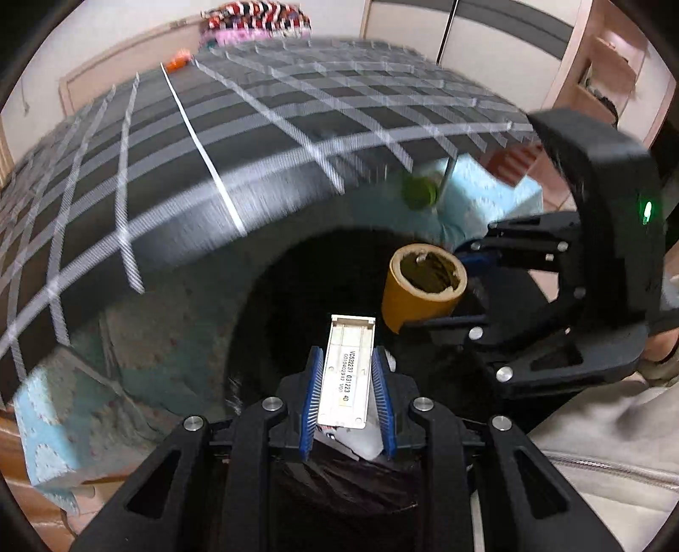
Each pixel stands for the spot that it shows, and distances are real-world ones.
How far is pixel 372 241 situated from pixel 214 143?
6.45 inches

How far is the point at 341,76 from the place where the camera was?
0.172m

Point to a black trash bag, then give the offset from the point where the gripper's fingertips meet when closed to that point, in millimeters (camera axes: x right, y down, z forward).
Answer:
(293, 297), offset (-44, -28, 86)

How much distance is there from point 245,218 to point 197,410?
0.309 m

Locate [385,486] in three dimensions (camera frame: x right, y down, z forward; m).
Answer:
(0.033, 0.165, 0.170)

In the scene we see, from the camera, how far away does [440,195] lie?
0.446 m

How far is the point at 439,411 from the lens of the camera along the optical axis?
73mm

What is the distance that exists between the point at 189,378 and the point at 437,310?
315 millimetres

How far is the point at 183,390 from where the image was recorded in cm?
28.1

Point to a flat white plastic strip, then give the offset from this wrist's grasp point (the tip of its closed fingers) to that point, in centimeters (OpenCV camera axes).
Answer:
(346, 378), offset (0.0, 0.6, -1.6)

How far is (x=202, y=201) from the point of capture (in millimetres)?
86

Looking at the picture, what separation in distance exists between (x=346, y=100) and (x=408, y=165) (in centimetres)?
7.2

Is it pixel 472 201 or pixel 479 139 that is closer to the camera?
pixel 479 139

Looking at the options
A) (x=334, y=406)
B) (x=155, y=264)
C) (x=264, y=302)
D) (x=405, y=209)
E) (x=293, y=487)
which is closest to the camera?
(x=155, y=264)

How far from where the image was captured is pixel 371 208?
1.444 ft

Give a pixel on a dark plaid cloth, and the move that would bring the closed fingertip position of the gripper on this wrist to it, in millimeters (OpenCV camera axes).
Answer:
[297, 128], offset (-25, -119, -15)

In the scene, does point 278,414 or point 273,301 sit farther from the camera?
point 273,301

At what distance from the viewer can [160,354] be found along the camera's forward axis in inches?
11.38

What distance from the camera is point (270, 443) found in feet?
0.206

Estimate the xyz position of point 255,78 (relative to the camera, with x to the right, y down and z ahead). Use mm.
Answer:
(-77, -179, 157)

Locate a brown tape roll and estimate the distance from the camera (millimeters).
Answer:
[418,306], 176 millimeters
